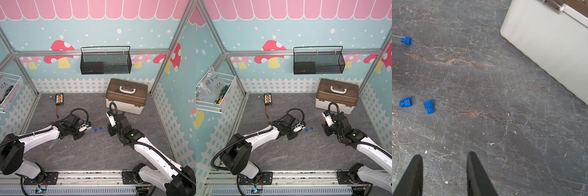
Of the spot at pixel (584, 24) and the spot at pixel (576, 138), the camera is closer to the spot at pixel (584, 24).
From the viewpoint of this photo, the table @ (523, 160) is 29.7 centimetres away.
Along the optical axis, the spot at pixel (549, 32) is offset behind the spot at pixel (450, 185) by 4.4 centimetres.
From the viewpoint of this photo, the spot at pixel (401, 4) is 32.1 centimetres away.
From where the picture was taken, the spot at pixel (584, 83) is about 32.9 centimetres away.
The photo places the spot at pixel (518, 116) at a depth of 32.0 centimetres.
